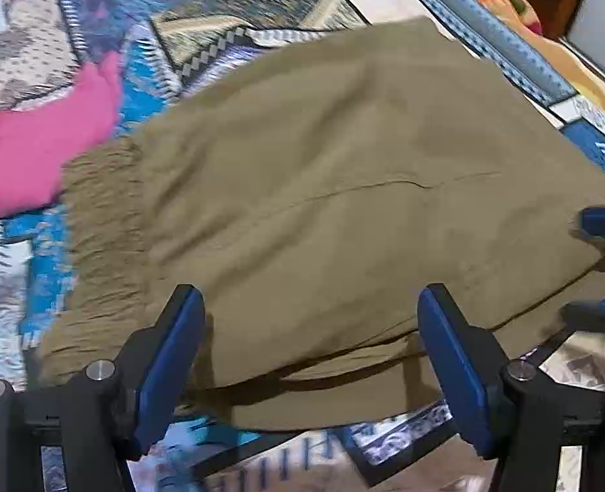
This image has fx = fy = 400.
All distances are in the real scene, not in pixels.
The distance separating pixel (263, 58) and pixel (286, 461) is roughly 272 mm.
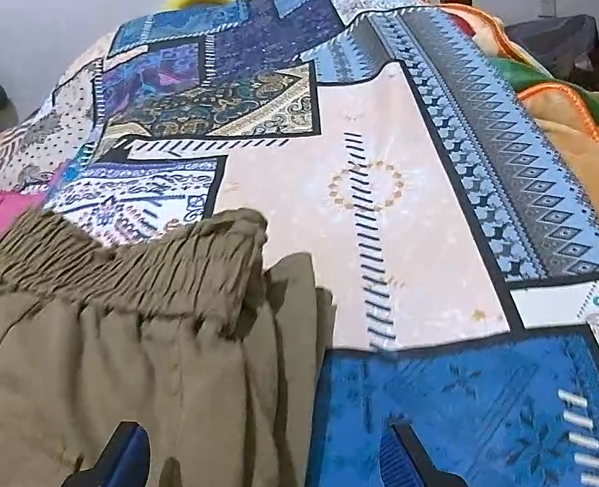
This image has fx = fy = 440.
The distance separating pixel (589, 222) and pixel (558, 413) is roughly 139 mm.
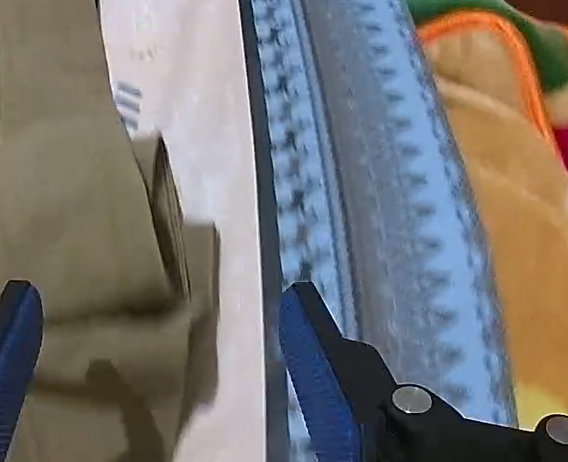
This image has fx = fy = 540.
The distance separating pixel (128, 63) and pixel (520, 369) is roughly 237 mm.
